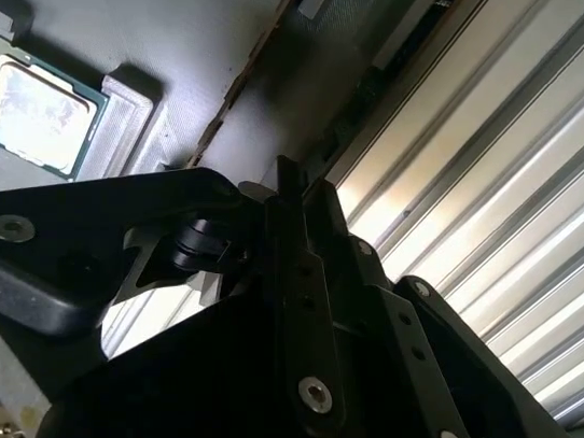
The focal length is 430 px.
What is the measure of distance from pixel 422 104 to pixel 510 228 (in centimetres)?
7.3

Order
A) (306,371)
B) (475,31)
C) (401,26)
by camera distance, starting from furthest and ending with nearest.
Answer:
(475,31) > (401,26) > (306,371)

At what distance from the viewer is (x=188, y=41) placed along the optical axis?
0.14 metres

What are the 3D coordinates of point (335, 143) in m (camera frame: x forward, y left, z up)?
(0.160, -0.016, 0.028)

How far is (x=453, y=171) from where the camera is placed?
174mm

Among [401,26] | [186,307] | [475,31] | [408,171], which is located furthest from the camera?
[186,307]

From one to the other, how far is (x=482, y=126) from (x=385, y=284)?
3.77 inches

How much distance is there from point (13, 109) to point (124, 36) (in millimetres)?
44

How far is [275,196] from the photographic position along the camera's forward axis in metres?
0.12

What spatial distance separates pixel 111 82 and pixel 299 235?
8.5 centimetres

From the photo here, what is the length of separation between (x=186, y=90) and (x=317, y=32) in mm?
49

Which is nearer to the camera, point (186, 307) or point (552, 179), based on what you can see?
point (552, 179)

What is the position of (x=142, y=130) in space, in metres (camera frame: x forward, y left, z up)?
(0.148, 0.053, 0.031)

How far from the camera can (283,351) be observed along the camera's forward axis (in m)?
0.07

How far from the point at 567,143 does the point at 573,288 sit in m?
0.08

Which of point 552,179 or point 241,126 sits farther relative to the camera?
point 552,179

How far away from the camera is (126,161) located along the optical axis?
154 millimetres

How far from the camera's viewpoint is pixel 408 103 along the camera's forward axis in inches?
6.24

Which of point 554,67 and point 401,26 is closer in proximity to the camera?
point 401,26

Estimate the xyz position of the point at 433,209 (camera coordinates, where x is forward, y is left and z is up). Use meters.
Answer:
(0.183, -0.060, 0.004)

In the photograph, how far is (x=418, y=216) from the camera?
0.18 metres

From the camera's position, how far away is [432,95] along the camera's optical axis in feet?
0.52

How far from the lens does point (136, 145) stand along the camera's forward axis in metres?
0.15
